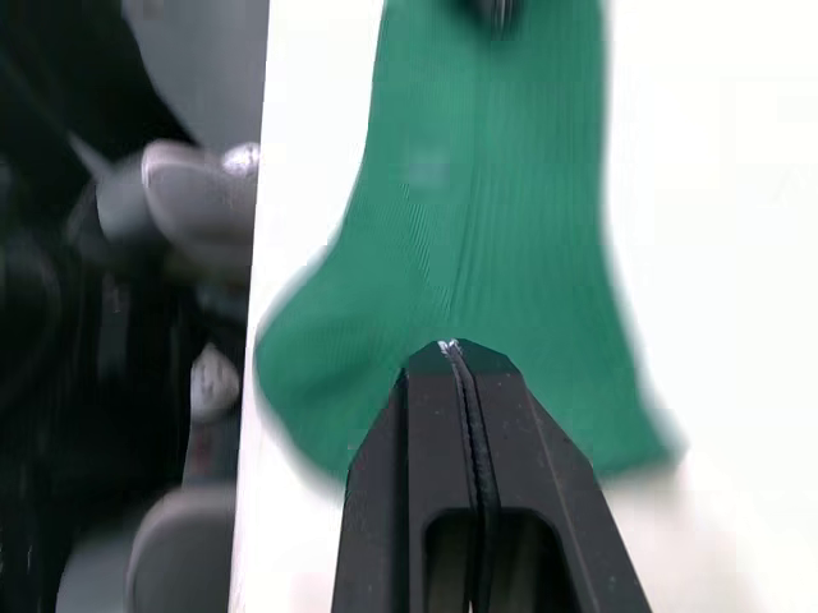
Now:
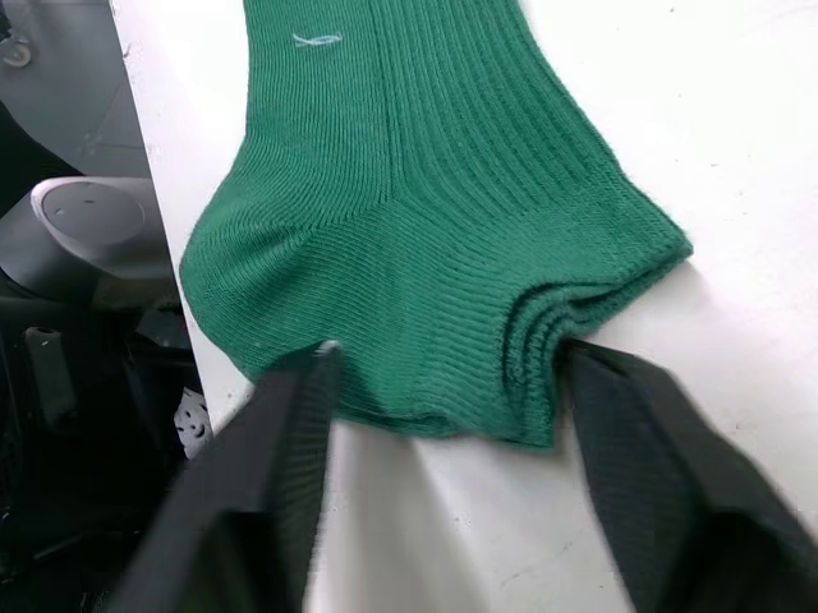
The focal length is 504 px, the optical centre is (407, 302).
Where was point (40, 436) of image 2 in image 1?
[88, 388]
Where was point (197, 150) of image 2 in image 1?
[299, 214]
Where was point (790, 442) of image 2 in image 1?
out of view
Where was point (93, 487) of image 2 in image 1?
[116, 445]
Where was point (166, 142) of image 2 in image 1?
[276, 197]
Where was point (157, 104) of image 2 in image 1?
[279, 159]
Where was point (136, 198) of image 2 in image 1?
[228, 189]
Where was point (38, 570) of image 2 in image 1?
[51, 502]
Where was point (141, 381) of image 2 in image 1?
[181, 357]
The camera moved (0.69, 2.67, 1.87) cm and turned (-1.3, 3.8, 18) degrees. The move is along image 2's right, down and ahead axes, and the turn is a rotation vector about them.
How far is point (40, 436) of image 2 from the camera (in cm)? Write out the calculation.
Same point in image 1: (88, 388)
Lens distortion: small
Without the rotation = (88, 388) rotated by (1.3, -3.8, -18) degrees = (85, 483)
Parallax in y = 483 - 436 = 47 px
Pixels from centre = 483 - 302 = 181 px
Depth = (focal length × move down - pixels from centre × move ahead) / parallax = (504 × 2.67 - 181 × 1.87) / 47 = (1345.68 - 338.47) / 47 = 1007.21 / 47 = 21.4 cm
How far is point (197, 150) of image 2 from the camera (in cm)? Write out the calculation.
Same point in image 1: (299, 214)
Lens distortion: small
Without the rotation = (299, 214) rotated by (1.3, -3.8, -18) degrees = (239, 244)
Parallax in y = 244 - 150 = 94 px
Pixels from centre = 244 - 302 = -58 px
Depth = (focal length × move down - pixels from centre × move ahead) / parallax = (504 × 2.67 - (-58) × 1.87) / 94 = (1345.68 - (-108.46)) / 94 = 1454.14 / 94 = 15.5 cm
